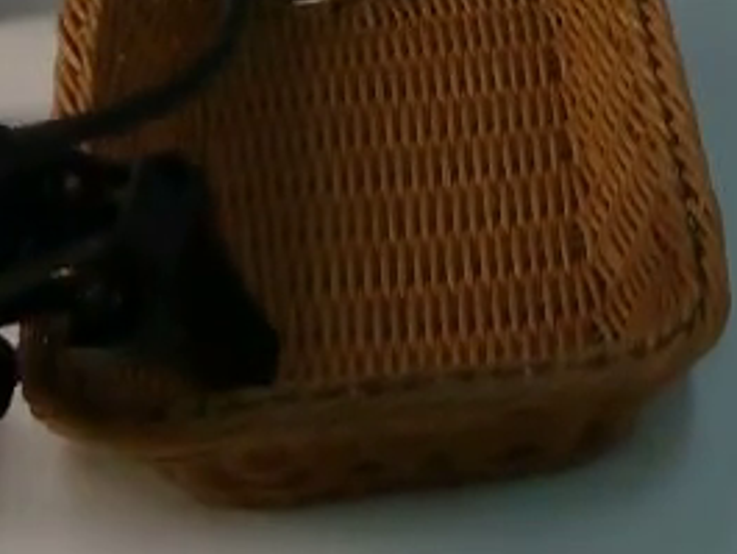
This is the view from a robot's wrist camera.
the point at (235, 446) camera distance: 46.1 centimeters
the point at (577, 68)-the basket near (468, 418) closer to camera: the basket near (468, 418)
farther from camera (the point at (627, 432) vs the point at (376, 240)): the point at (376, 240)
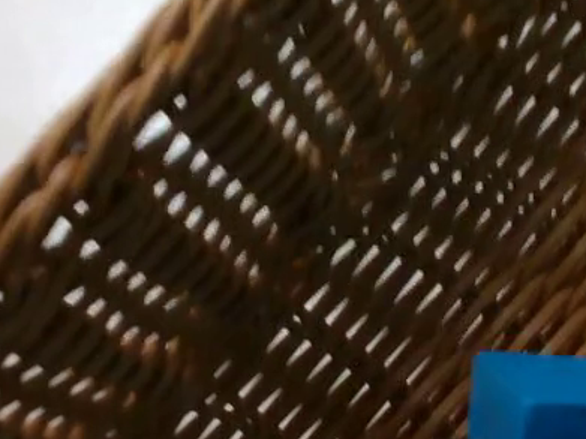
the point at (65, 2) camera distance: 46.8 centimeters
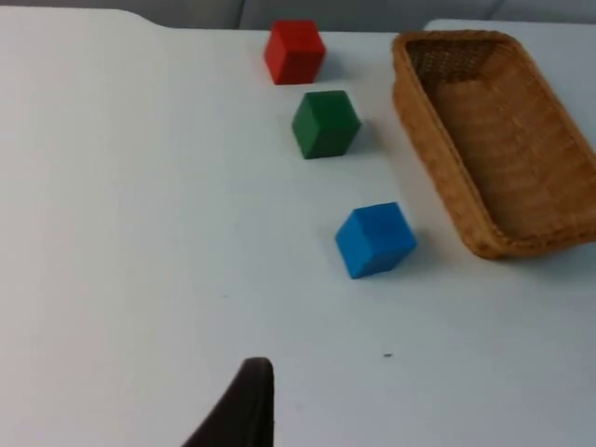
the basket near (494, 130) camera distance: 72.1 centimeters
